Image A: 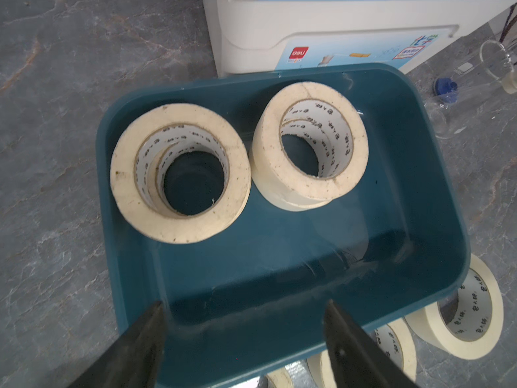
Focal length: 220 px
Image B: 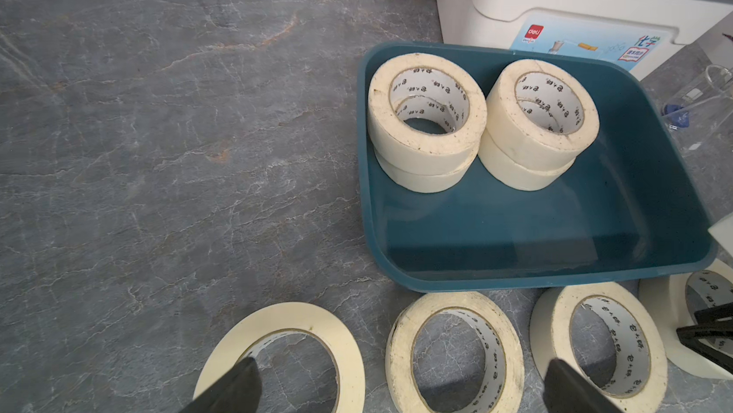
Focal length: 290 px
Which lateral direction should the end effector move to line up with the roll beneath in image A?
Right.
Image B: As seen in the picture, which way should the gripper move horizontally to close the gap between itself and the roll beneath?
Right.
